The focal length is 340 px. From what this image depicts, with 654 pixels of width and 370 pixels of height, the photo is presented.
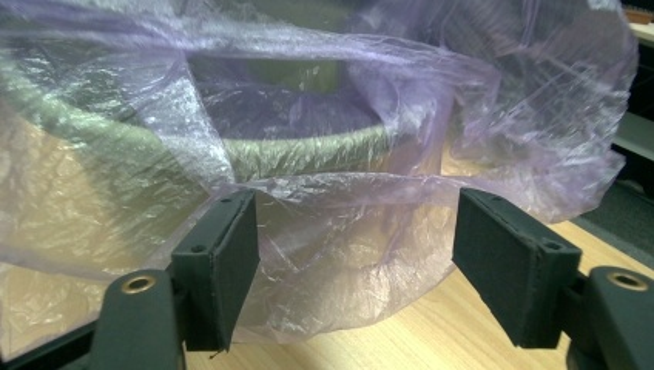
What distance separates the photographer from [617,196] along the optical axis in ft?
5.411

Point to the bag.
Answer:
(347, 224)

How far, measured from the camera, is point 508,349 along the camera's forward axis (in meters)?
0.283

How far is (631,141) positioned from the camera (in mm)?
1508

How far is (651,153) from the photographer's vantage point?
4.816 feet

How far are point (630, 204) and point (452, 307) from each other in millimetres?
1880

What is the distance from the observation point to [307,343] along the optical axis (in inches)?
10.29

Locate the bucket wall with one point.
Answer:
(309, 154)

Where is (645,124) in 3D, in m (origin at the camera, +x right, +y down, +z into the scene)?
(1.425, -0.272, 1.490)

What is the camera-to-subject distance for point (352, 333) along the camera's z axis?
0.893ft

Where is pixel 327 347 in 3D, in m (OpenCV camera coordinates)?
(0.001, 0.127, 0.261)

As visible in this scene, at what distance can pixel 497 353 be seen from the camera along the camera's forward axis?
0.278 meters

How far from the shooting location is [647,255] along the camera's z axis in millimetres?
1357
